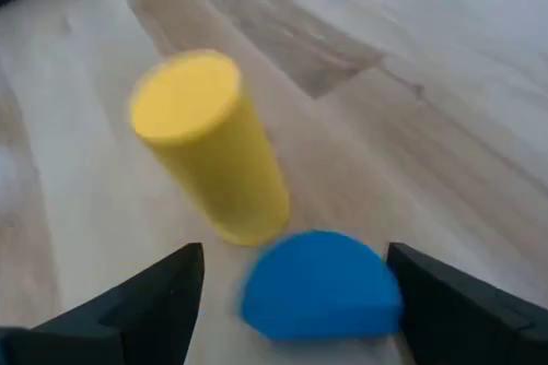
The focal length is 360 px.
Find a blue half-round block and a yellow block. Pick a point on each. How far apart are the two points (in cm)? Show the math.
Blue half-round block: at (322, 289), depth ~ 9.3 cm
Yellow block: at (196, 124), depth ~ 8.5 cm
Difference across the image ~ 5.2 cm
Depth difference = 9.3 - 8.5 = 0.8 cm
Total distance = sqrt(difference across the image**2 + depth difference**2) = sqrt(5.2**2 + 0.8**2) = 5.3 cm
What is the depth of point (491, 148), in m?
0.12
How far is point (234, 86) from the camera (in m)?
0.09
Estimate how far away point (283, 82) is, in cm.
17.0
